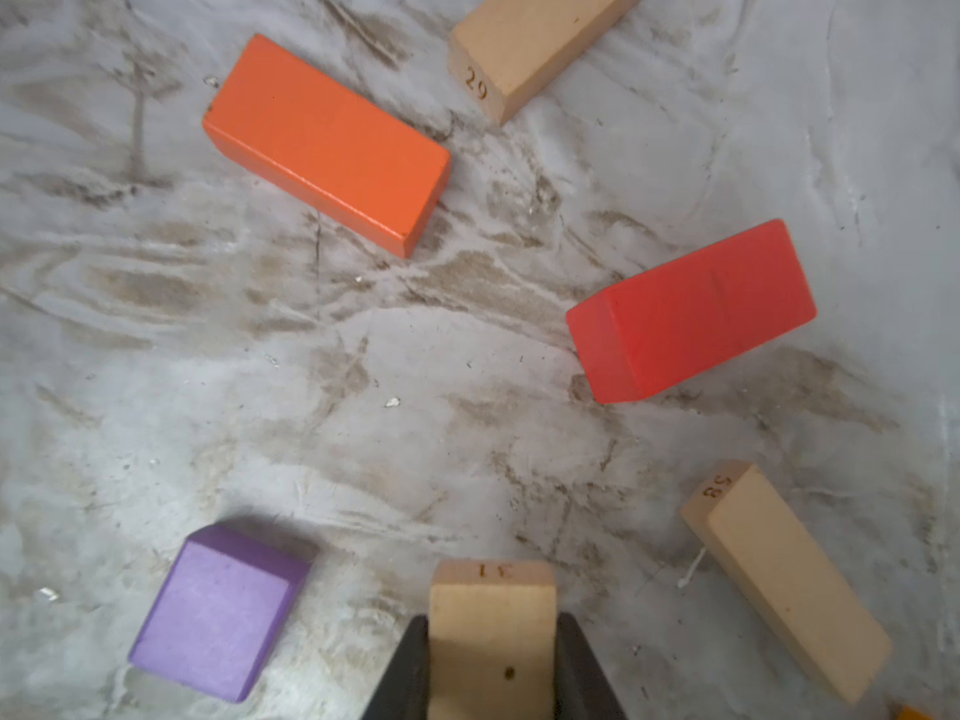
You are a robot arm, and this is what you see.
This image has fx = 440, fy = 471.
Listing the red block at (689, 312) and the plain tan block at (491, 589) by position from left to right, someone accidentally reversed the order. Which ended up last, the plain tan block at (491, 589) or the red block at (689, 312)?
the plain tan block
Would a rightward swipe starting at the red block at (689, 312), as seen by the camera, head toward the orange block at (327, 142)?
no
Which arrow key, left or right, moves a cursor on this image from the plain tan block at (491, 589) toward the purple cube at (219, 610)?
left
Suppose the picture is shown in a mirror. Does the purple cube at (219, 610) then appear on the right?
yes
